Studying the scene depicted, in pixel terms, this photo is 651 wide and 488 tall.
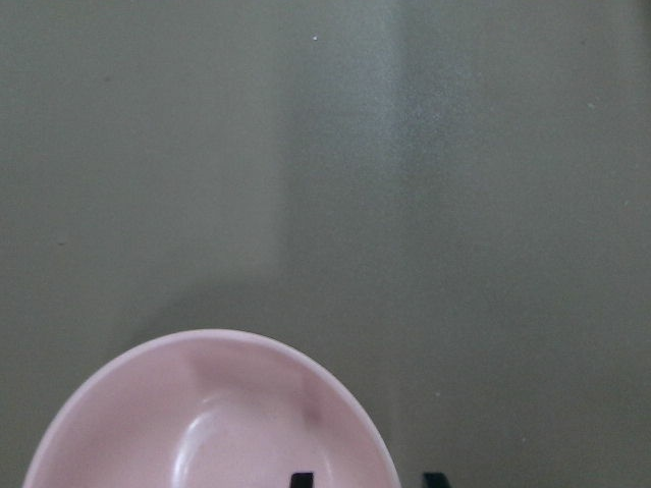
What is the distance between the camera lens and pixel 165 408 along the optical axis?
201 millimetres

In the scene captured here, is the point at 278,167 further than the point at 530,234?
Yes

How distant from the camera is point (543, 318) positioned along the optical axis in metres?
0.210

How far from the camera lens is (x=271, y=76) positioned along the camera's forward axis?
252 mm

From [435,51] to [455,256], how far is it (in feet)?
0.355

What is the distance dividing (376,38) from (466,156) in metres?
0.081

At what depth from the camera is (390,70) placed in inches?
9.61

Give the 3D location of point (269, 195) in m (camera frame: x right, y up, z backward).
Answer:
(-0.028, 0.025, -0.238)

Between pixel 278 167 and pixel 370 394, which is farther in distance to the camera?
pixel 278 167

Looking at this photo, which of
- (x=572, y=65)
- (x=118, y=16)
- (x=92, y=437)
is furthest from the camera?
(x=118, y=16)

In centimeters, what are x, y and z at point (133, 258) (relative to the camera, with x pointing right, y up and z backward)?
(-9.7, -0.7, -24.0)

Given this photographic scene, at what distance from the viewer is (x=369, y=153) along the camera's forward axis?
23.6cm

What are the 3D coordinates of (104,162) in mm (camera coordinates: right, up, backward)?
(-119, 44, -253)

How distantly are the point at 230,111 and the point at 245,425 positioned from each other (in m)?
0.157

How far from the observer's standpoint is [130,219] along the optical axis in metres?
0.244

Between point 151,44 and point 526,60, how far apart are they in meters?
0.203

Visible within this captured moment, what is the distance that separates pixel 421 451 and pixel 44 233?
0.712 ft

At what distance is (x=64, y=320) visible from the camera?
0.237 meters

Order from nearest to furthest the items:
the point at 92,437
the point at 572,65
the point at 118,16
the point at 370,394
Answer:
the point at 92,437, the point at 370,394, the point at 572,65, the point at 118,16

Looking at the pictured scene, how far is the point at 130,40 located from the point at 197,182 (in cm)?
9.8

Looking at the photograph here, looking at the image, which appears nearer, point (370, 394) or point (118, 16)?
point (370, 394)

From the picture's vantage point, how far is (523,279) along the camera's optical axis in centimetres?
21.4

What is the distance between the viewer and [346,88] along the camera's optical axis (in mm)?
245
